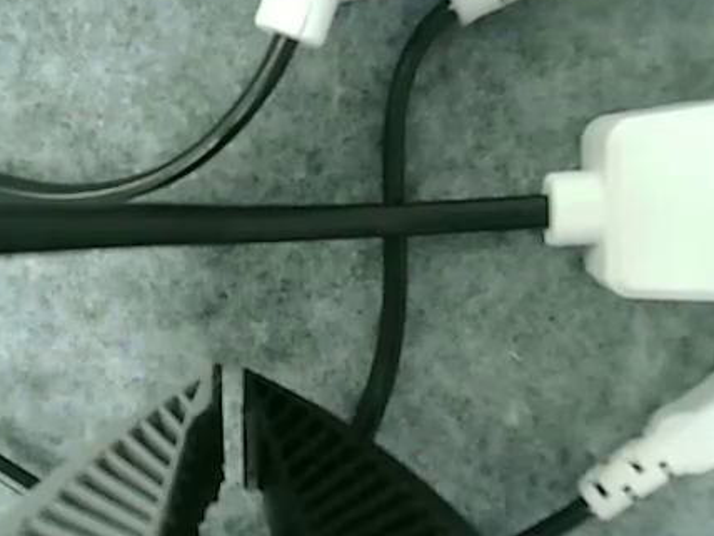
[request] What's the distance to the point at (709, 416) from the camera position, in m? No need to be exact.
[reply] 0.13
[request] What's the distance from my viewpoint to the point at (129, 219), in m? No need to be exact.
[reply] 0.08
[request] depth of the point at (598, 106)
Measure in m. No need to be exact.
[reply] 0.13
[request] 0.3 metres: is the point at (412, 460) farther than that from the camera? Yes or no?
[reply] No.
